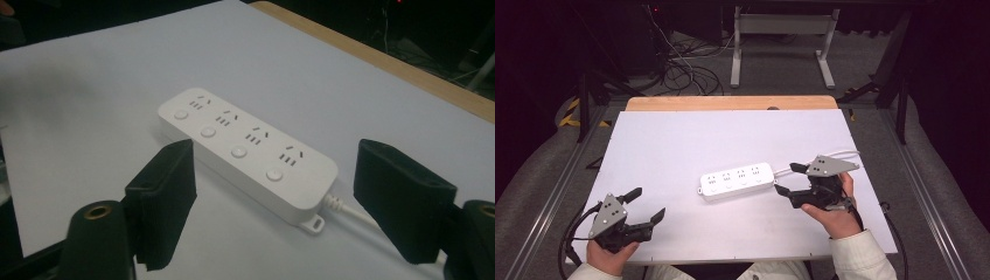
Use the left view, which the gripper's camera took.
Could you estimate how far the strip at 248,149 is from the camera?
Options: 555 mm | 253 mm
-> 253 mm
Determine the physical width of the strip at 248,149.
Options: 34 mm | 50 mm | 23 mm | 74 mm
-> 74 mm
